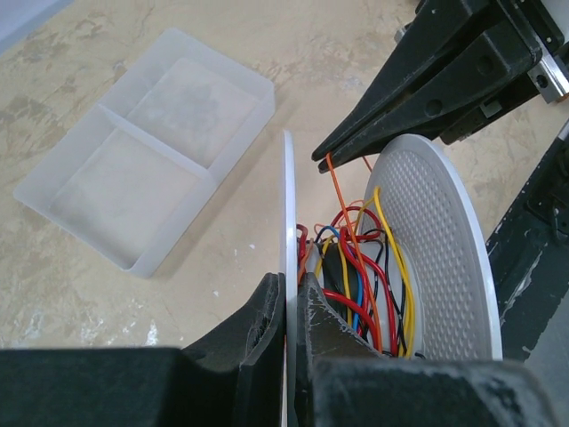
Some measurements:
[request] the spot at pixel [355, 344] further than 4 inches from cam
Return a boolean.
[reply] false
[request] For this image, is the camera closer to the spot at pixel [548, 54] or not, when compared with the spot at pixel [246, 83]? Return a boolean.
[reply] true
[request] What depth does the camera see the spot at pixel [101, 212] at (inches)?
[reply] 19.8 inches
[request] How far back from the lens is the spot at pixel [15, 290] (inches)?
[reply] 18.7 inches
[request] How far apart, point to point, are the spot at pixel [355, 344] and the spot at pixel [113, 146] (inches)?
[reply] 20.8 inches
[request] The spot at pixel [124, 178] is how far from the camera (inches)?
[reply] 20.3 inches
